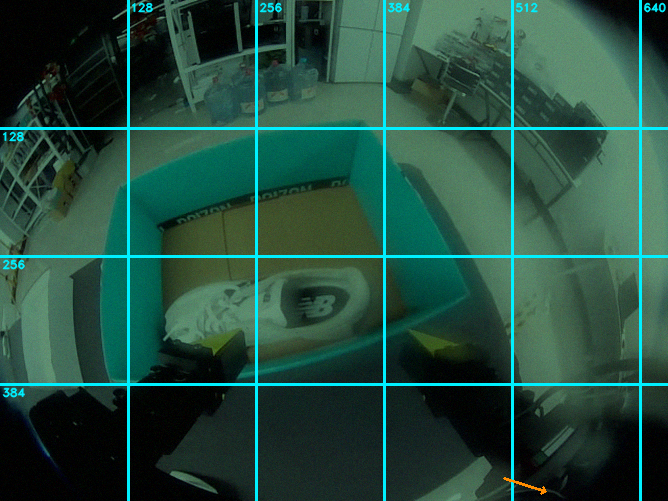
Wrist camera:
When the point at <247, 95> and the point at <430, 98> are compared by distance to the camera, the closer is the point at <247, 95>.
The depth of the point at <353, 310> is 9 inches.
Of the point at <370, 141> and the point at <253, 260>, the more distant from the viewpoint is the point at <253, 260>.
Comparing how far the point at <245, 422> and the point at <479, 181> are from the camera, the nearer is the point at <245, 422>.
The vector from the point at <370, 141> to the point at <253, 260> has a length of 10 inches.
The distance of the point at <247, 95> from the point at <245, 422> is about 87 inches.
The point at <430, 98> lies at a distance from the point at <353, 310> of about 111 inches.
